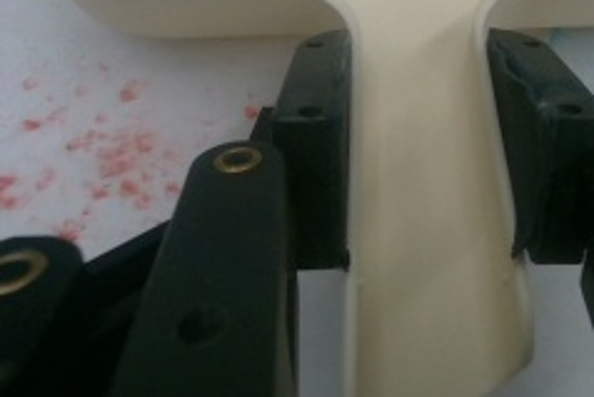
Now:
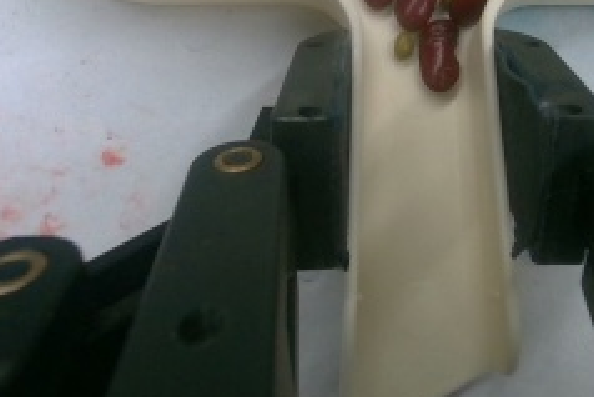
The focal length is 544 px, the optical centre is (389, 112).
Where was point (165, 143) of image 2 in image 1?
hidden
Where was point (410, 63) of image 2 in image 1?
moved
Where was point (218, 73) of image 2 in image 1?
hidden
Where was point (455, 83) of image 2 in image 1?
moved
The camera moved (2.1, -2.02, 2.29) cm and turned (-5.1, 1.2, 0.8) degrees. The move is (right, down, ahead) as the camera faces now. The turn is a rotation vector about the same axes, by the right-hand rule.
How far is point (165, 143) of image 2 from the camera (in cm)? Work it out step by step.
Same point in image 1: hidden, so can't triangulate
Depth ~ 11.2 cm
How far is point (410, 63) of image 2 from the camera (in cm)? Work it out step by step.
Same point in image 1: it moved, so can't triangulate
Depth ~ 10.5 cm
